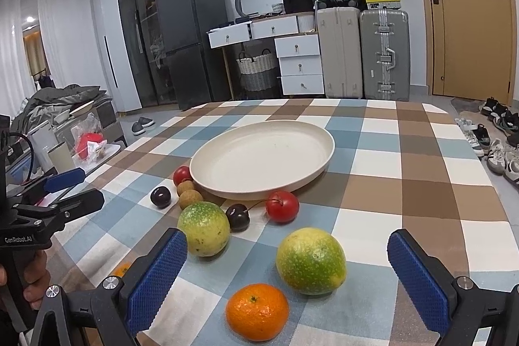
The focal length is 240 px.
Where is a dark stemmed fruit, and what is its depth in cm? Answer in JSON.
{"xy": [237, 214], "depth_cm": 26.0}
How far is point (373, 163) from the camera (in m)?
0.350
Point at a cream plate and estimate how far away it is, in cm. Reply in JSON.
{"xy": [248, 162], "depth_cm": 39.3}
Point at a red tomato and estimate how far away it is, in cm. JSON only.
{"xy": [281, 205], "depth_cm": 25.5}
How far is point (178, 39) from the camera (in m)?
2.237
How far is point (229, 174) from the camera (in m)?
0.368
